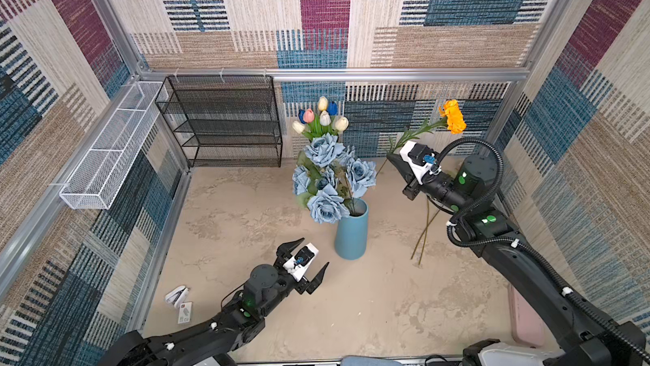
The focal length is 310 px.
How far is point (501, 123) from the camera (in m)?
1.133
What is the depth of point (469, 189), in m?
0.557
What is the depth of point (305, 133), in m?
0.962
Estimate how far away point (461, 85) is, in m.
1.052
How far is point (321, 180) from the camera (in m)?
0.728
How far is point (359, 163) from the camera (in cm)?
72.8
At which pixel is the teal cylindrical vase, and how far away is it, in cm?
(351, 231), 83.7 cm
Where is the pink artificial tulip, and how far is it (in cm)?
(308, 116), 93.2 cm
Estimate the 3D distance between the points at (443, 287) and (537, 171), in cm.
47.3
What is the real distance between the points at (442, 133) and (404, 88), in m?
0.280
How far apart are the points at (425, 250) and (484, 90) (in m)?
0.592
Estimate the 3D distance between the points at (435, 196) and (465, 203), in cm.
5.9
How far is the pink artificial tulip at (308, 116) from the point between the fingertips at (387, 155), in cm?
33.3
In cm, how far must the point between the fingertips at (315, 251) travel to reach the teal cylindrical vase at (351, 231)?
11.3
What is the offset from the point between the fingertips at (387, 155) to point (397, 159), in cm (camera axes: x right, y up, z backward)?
1.4, -1.3, 3.0
